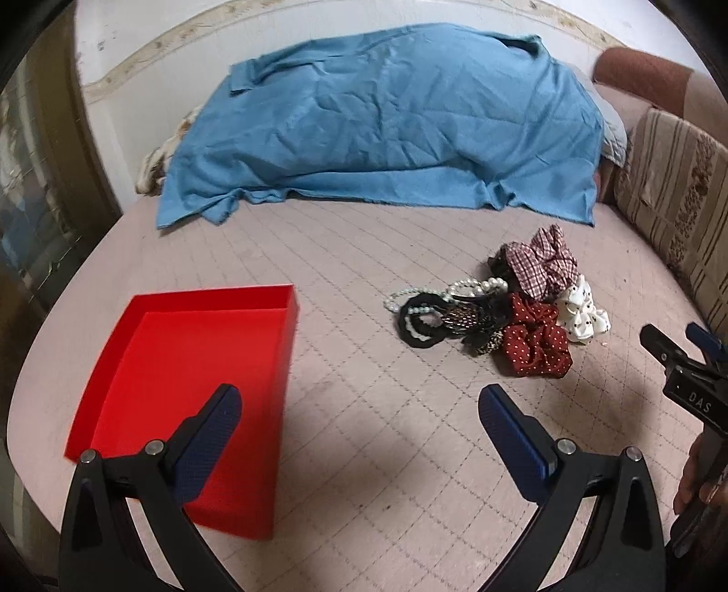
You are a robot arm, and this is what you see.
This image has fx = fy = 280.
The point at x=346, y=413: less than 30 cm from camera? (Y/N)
Y

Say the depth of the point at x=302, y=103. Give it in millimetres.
444 mm

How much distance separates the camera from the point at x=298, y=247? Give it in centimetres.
38.4 cm

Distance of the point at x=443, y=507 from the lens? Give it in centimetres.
15.9 cm

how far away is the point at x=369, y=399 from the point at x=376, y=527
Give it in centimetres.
10.9 cm

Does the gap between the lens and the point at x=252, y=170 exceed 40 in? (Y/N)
N

